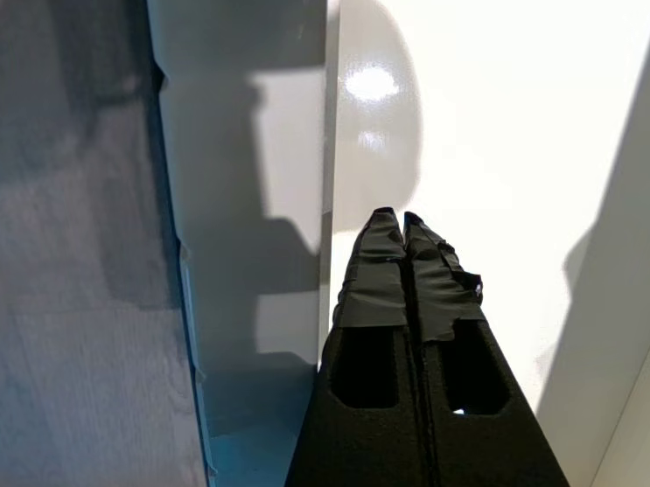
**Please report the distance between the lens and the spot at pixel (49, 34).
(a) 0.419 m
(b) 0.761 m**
a

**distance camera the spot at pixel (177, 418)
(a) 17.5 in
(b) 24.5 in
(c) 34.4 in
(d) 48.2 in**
b

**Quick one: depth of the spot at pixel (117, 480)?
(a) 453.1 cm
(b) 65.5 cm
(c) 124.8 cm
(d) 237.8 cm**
b

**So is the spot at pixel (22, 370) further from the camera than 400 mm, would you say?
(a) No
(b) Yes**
b

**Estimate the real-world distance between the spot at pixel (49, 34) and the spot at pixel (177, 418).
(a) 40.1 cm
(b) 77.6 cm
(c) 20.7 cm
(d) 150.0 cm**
a

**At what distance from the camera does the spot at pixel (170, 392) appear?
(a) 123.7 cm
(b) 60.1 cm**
b

